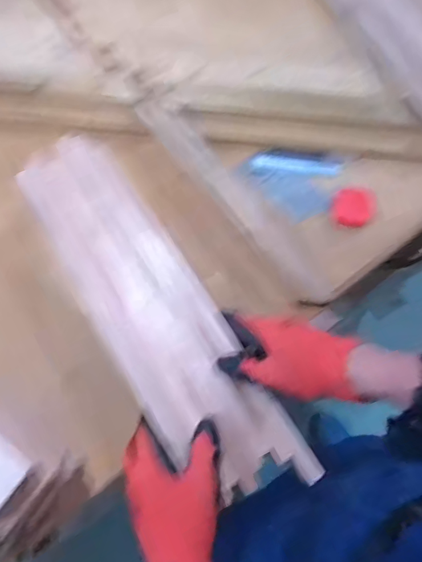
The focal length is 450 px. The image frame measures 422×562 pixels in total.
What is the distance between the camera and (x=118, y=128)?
23.73 inches

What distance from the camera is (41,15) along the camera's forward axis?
27.22 inches

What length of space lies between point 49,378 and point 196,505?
0.243 metres

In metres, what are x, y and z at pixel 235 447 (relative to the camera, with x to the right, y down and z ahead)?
(0.024, 0.164, 0.437)

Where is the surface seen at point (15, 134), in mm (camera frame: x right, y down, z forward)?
(-271, -203, 616)

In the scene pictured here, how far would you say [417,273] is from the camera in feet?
4.455

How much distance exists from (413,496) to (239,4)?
0.666 meters

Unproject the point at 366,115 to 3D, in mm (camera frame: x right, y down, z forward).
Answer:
(203, -215, 581)

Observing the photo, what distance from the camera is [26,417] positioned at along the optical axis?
0.509 m

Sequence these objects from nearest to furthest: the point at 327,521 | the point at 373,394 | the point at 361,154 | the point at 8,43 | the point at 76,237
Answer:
the point at 373,394 < the point at 327,521 < the point at 76,237 < the point at 361,154 < the point at 8,43

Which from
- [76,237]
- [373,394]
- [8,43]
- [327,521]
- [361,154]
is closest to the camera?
[373,394]

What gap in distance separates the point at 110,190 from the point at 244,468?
13.40 inches

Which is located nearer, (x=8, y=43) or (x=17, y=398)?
(x=17, y=398)

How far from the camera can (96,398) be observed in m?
0.524

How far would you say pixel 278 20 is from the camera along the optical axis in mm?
642

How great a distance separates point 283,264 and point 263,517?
0.340 metres

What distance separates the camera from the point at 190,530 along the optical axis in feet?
1.244

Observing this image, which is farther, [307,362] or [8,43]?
[8,43]

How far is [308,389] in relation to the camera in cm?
39.9

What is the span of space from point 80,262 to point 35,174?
5.22 inches

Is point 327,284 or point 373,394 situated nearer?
point 373,394

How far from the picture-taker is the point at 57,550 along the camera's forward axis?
46.21 inches

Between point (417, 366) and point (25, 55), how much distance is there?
26.18 inches
